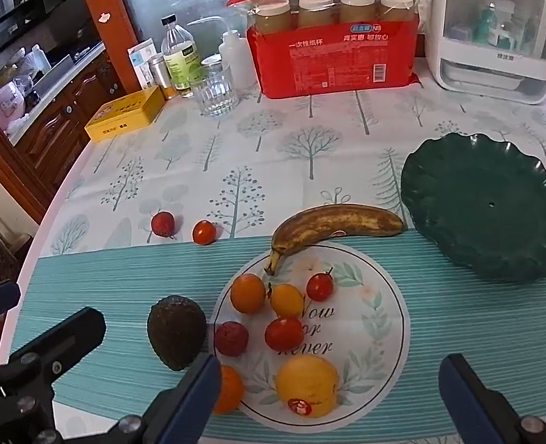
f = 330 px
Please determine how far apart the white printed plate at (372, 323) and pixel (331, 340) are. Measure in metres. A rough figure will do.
About 0.04m

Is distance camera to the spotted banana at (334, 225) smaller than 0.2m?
No

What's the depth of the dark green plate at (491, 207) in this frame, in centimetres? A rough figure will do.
About 33cm

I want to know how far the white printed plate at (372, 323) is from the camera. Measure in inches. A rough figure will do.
About 11in

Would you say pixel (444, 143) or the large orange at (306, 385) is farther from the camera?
Pixel (444, 143)

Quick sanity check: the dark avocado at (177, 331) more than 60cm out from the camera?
No

